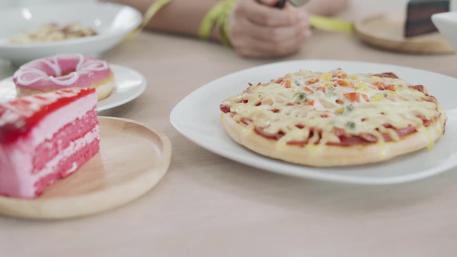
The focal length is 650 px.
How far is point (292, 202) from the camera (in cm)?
46.5
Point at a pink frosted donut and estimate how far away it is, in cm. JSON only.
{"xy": [64, 75], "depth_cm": 63.7}
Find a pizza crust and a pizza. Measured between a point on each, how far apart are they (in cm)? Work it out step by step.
Pizza crust: pixel (330, 151), depth: about 46.8 cm
Pizza: pixel (334, 118), depth: about 49.1 cm
Gap in the image plane: about 2.5 cm
Depth gap = 49.1 - 46.8 = 2.3 cm
Straight-line distance = sqrt(gap in the image plane^2 + depth gap^2) = sqrt(2.5^2 + 2.3^2) = 3.4 cm
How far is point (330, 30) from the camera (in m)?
0.916
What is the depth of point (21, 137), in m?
0.444
